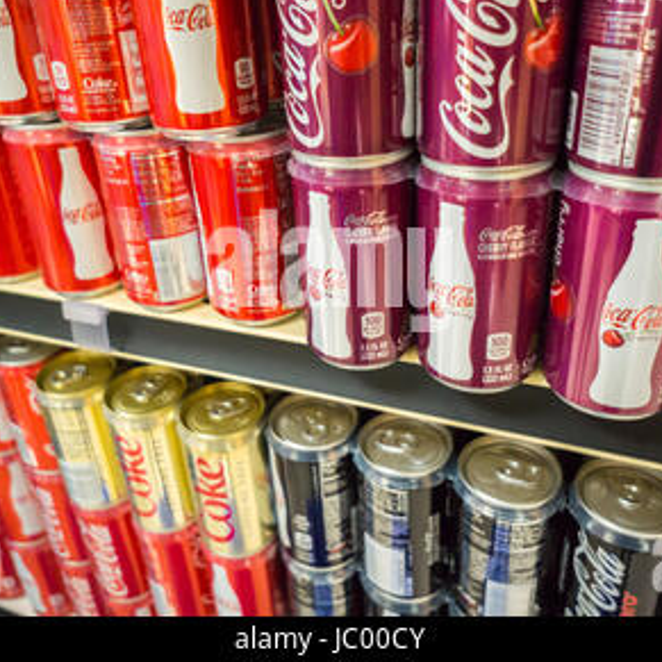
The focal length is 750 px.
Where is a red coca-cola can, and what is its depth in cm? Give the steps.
Location: (246, 226)
Edge pixels: (237, 137), (255, 324)
Size in the image = √((255 - 237)² + (324 - 137)²) = 188 px
Physical size ≈ 8.7 cm
Depth = focal length × physical size / size in the image = 750 × 8.7 / 188 = 34.7 cm
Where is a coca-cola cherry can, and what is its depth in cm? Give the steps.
Location: (626, 290)
Edge pixels: (599, 415), (651, 180)
Size in the image = √((651 - 599)² + (415 - 180)²) = 241 px
Physical size ≈ 9.0 cm
Depth = focal length × physical size / size in the image = 750 × 9.0 / 241 = 28.0 cm
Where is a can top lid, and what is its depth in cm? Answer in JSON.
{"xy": [633, 499], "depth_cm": 35.1}
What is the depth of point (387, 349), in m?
0.330
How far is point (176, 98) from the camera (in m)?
0.322
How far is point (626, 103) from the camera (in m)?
0.256
